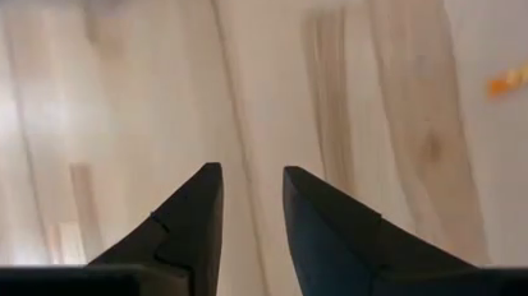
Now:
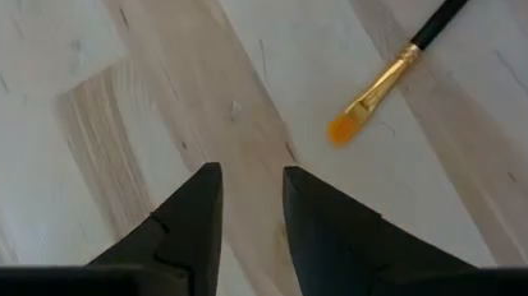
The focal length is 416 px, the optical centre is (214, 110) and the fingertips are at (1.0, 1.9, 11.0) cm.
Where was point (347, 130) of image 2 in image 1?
[501, 90]
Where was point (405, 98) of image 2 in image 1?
out of view
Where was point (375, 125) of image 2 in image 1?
[525, 92]
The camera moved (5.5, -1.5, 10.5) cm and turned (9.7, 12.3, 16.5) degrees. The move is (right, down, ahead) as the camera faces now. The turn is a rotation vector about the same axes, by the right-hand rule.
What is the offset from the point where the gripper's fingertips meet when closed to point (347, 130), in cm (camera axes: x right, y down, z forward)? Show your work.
In image 1: (501, 90)
Lens distortion: small, but the shift is too small to rely on once the turn is undone
Depth ≈ 16.0 cm
Right of the camera = (x - centre x) × depth / focal length = (347 - 214) × 16.0 / 416 = 5.1 cm
Down from the camera = (y - centre y) × depth / focal length = (130 - 110) × 16.0 / 416 = 0.8 cm
Offset = (right, down, depth) - fingertips = (5.1, 0.8, 16.0) - (1.0, 1.9, 11.0) = (4.1, -1.1, 5.0) cm
Would the fingertips close on that exact spot? no
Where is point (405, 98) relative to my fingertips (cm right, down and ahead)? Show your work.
In image 1: out of view, so can't triangulate
Depth ≈ 15.6 cm
Right of the camera = (x - centre x) × depth / focal length = (405 - 214) × 15.6 / 416 = 7.2 cm
Down from the camera = (y - centre y) × depth / focal length = (98 - 110) × 15.6 / 416 = -0.4 cm
Offset = (right, down, depth) - fingertips = (7.2, -0.4, 15.6) - (1.0, 1.9, 11.0) = (6.2, -2.3, 4.6) cm
Would the fingertips close on that exact spot? no
